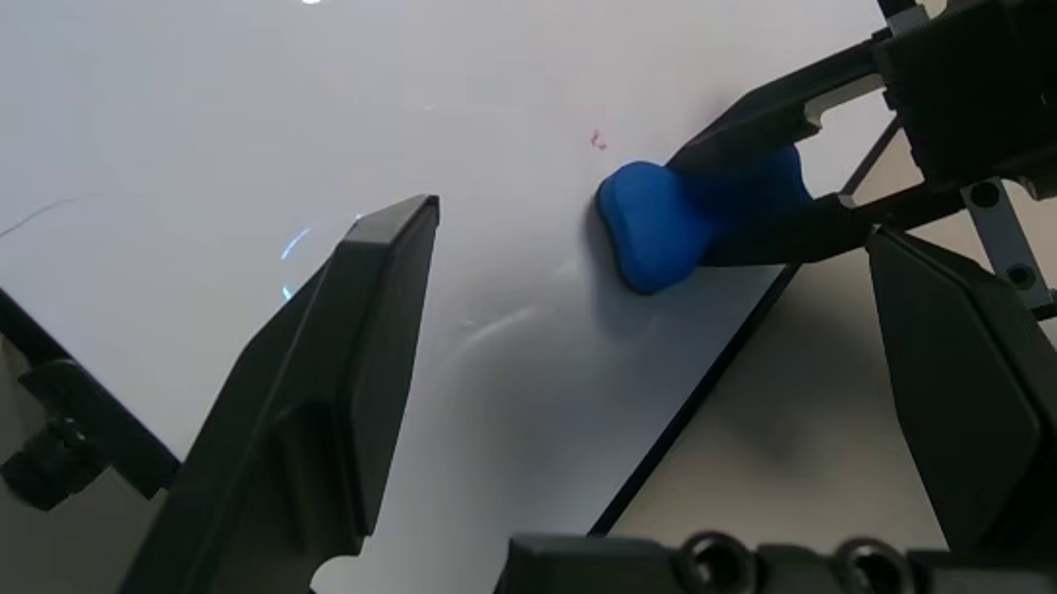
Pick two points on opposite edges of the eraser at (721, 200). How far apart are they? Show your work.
Real span ≈ 6.8 cm
Edge pixels: (610, 239), (801, 173)
Span in pixels = √((801 − 610)² + (239 − 173)²) = 202 px
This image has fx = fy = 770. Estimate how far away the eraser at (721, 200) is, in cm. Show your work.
Depth = focal length × real span ÷ span in pixels = 770 × 6.8 ÷ 202 = 25.9 cm
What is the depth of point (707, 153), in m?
0.243
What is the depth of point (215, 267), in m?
0.182
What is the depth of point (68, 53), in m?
0.170
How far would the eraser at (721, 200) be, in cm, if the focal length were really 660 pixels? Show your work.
Depth = focal length × real span ÷ span in pixels = 660 × 6.8 ÷ 202 = 22.2 cm
